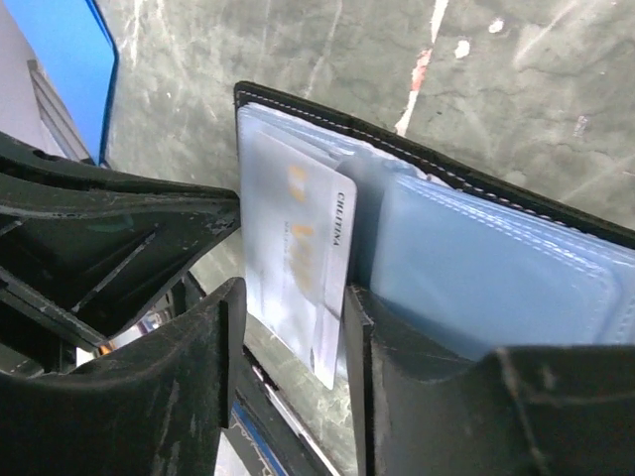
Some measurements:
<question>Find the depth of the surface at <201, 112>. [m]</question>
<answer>0.205 m</answer>
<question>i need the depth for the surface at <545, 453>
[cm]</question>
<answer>3.3 cm</answer>
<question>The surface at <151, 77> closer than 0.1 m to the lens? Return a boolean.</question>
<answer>false</answer>
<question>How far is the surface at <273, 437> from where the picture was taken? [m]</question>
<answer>0.265 m</answer>
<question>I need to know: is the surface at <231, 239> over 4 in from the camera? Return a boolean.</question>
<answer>true</answer>
